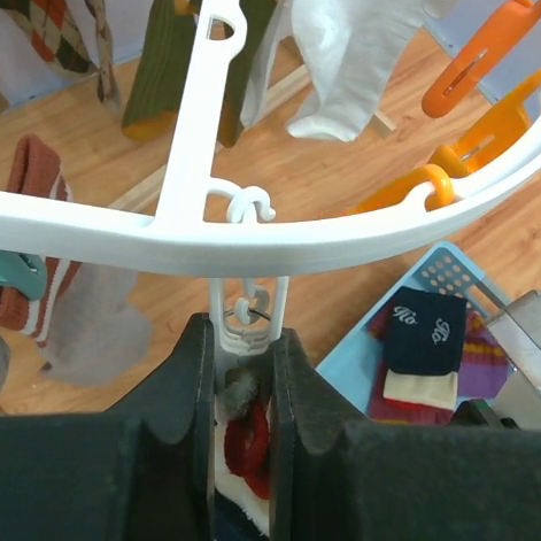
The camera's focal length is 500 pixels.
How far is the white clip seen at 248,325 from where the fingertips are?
0.020 m

